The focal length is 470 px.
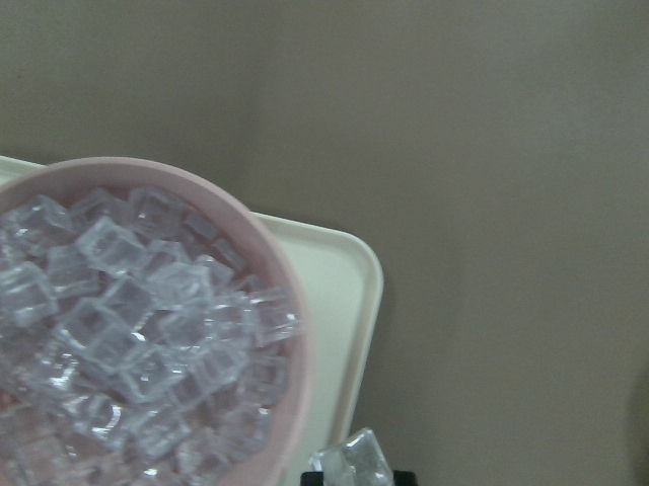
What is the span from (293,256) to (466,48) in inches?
7.51

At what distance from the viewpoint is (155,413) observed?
9.81 inches

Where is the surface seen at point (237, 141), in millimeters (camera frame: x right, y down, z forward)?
(-60, -72, 325)

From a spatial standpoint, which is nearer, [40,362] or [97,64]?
[40,362]

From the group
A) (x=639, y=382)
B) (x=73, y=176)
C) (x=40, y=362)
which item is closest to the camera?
(x=73, y=176)

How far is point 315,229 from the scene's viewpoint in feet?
1.02

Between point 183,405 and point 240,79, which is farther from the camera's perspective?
point 240,79

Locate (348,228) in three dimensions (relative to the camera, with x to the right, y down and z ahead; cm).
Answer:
(1.6, -1.2, 32.0)

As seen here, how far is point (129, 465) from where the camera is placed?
0.824 feet

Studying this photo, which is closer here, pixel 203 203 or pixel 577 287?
pixel 203 203

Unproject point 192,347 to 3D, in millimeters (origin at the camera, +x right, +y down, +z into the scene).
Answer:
(-70, 54, 248)

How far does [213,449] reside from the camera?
0.831 feet

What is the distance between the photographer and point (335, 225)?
0.32 m

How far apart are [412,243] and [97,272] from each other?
0.19 meters

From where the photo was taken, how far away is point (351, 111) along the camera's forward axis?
32.7 cm

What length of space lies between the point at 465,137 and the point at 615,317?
0.522 ft

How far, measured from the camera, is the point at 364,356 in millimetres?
310

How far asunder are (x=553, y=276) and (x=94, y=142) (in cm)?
32.6

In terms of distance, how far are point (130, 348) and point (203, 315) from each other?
41 mm

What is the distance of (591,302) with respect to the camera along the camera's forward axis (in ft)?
1.05

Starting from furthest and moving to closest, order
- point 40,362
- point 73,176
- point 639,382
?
point 639,382
point 40,362
point 73,176

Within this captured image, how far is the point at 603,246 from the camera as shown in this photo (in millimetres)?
323

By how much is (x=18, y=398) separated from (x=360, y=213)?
224mm
